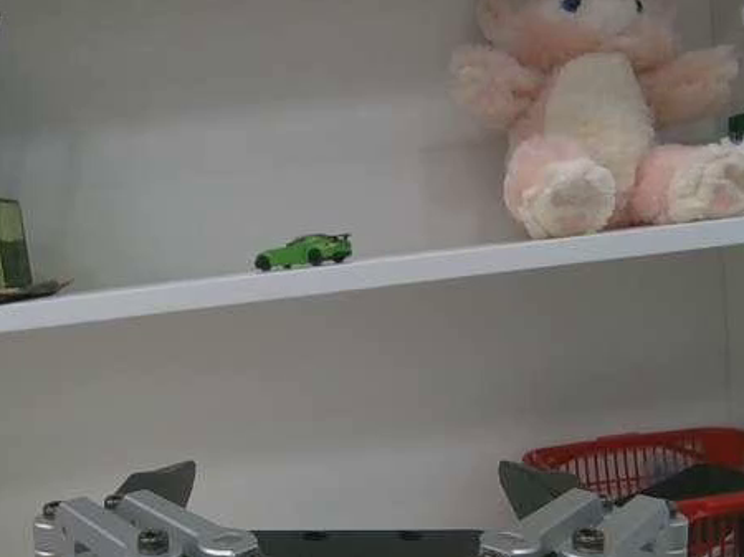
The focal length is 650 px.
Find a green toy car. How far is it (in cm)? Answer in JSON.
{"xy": [305, 250], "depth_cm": 50.6}
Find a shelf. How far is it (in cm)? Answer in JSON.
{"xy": [281, 288], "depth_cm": 45.0}
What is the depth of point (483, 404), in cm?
70.9
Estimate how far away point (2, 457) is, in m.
0.700
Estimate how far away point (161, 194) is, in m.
0.674
